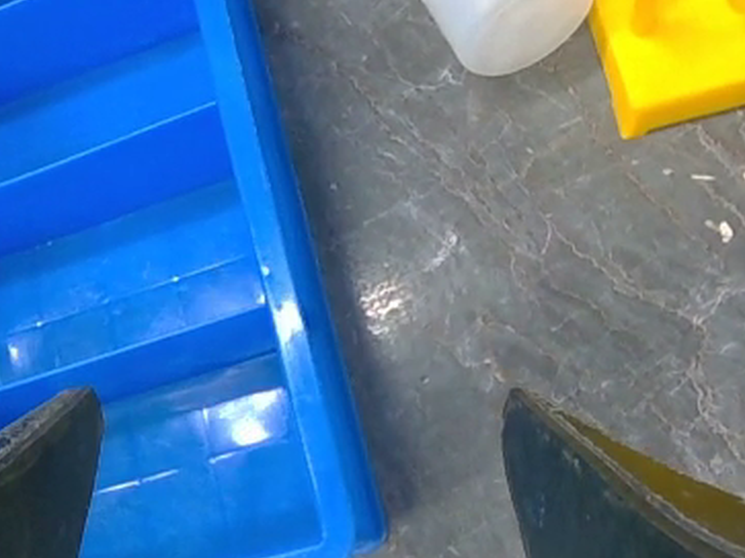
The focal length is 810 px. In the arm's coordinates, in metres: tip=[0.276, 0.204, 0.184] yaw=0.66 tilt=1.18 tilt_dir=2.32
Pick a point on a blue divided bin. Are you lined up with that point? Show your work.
Blue divided bin: pixel (37, 200)
Where the gripper would land if lowered straight down: (404, 491)
Error right in the picture ≈ -0.142 m
Error up in the picture ≈ 0.119 m
Picture right, in the arm's axes = (cos(yaw), sin(yaw)) = (cos(0.66), sin(0.66)) = (0.790, 0.613)
Picture up, in the arm's axes = (-sin(yaw), cos(yaw)) = (-0.613, 0.790)
Move = error right × picture right + error up × picture up = -0.142 × (0.790, 0.613) + 0.119 × (-0.613, 0.790) = (-0.185, 0.007) m
Goal = tip + move = (0.276, 0.204) + (-0.185, 0.007) = (0.091, 0.211) m
Distance to move = √((-0.185)² + 0.007²) = 0.185 m
Lined up (within 0.02 m)? 0.185 ≥ 0.02, so no
